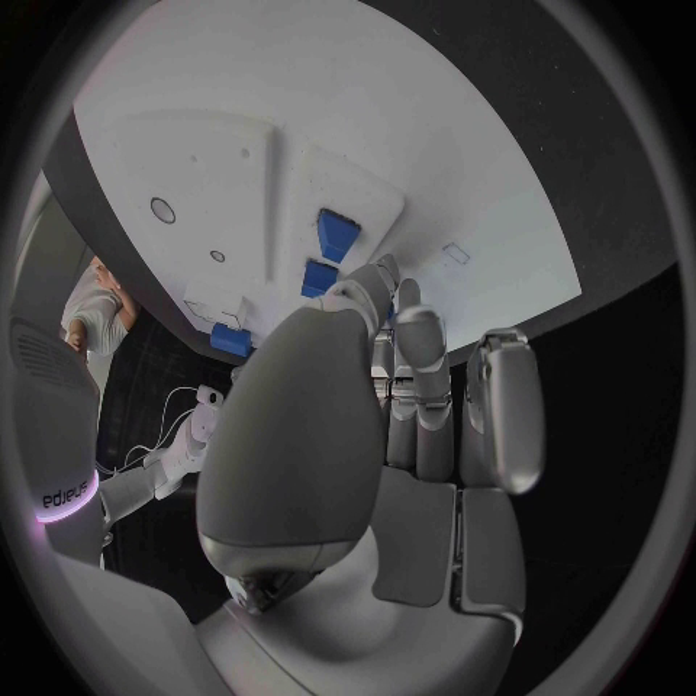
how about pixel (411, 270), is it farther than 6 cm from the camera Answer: yes
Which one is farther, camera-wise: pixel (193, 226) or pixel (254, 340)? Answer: Pixel (254, 340) is the farther one.
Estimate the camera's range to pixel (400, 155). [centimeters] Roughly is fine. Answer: 7 cm from the camera.
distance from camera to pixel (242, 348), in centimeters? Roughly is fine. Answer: 27 cm or so.
